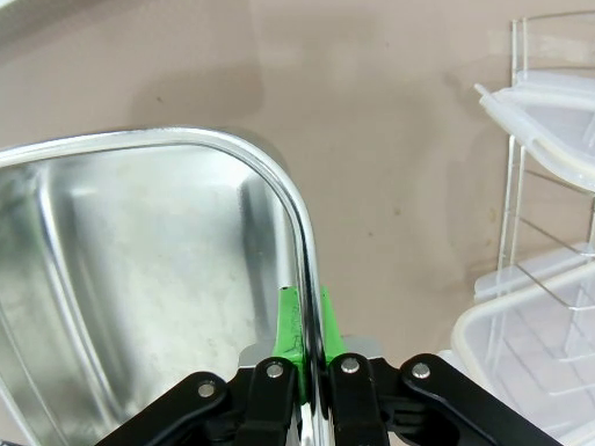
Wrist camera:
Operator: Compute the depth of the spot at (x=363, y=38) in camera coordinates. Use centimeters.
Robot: Approximately 27.4 cm.
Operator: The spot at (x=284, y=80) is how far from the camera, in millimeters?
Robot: Roughly 285 mm from the viewpoint.
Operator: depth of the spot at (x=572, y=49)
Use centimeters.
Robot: Somewhere near 26.4 cm.
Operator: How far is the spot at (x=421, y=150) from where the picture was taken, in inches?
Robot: Estimated at 11.7 in.
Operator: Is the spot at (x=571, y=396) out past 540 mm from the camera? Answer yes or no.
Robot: No.
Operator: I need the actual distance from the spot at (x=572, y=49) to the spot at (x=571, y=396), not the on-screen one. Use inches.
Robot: Roughly 10.3 in in a straight line.
